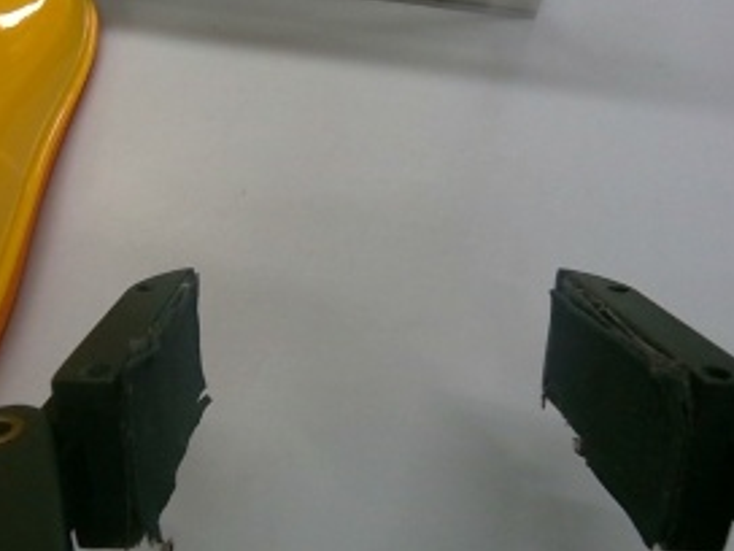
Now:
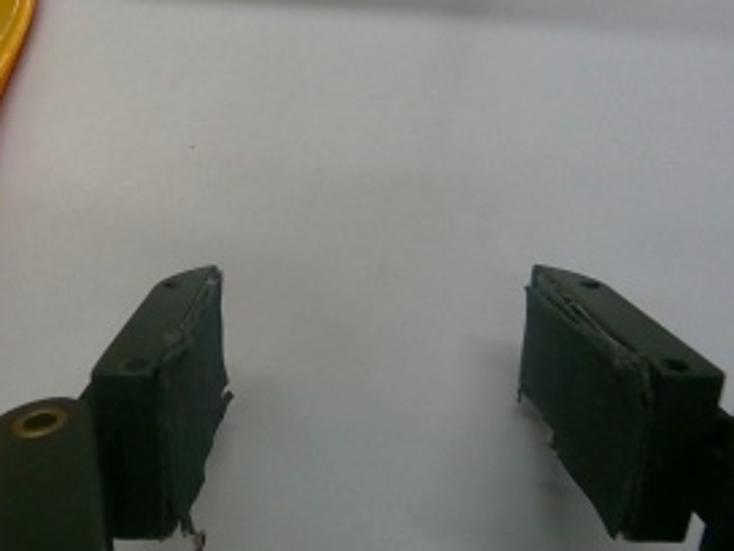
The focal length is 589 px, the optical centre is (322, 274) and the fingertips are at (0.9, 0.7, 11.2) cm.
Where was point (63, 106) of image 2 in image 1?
[122, 147]
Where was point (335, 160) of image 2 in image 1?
[376, 207]
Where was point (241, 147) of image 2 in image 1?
[289, 192]
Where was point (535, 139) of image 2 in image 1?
[563, 192]
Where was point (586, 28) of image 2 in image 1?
[613, 95]
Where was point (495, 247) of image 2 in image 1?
[522, 280]
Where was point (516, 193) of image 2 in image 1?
[544, 237]
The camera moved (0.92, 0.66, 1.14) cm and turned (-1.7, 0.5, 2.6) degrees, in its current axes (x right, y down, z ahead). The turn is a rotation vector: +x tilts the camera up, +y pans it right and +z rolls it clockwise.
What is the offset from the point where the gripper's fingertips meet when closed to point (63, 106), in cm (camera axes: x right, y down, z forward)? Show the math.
Same point in image 1: (122, 147)
Lens distortion: small
Corrected for the turn = (122, 147) rotated by (1.7, -0.5, -2.6) degrees = (109, 138)
Parallax in x = 109 − 63 = 46 px
Pixels from centre = 109 − 322 = -213 px
Depth = (focal length × move right − pixels from centre × move ahead) ÷ parallax = (589 × 0.92 − (-213) × 1.14) ÷ 46 = (541.88 − (-242.82)) ÷ 46 = 784.7 ÷ 46 = 17.1 cm
Right of the camera = (x − centre x) × depth ÷ focal length = (63 − 322) × 17.1 ÷ 589 = -7.5 cm
Down from the camera = (y − centre y) × depth ÷ focal length = (106 − 274) × 17.1 ÷ 589 = -4.9 cm
Offset = (right, down, depth) − fingertips = (-7.5, -4.9, 17.1) − (0.9, 0.7, 11.2) = (-8.4, -5.6, 5.9) cm
Would the fingertips close on that exact spot? no
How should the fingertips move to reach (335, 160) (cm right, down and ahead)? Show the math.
Same point in image 1: (376, 207)
Lens distortion: small
Corrected for the turn = (376, 207) rotated by (1.7, -0.5, -2.6) degrees = (368, 187)
Parallax in x = 368 − 335 = 33 px
Pixels from centre = 368 − 322 = 46 px
Depth = (focal length × move right − pixels from centre × move ahead) ÷ parallax = (589 × 0.92 − 46 × 1.14) ÷ 33 = (541.88 − 52.44) ÷ 33 = 489.44 ÷ 33 = 14.8 cm
Right of the camera = (x − centre x) × depth ÷ focal length = (335 − 322) × 14.8 ÷ 589 = 0.3 cm
Down from the camera = (y − centre y) × depth ÷ focal length = (160 − 274) × 14.8 ÷ 589 = -2.9 cm
Offset = (right, down, depth) − fingertips = (0.3, -2.9, 14.8) − (0.9, 0.7, 11.2) = (-0.6, -3.6, 3.6) cm
Would the fingertips close on that exact spot? no
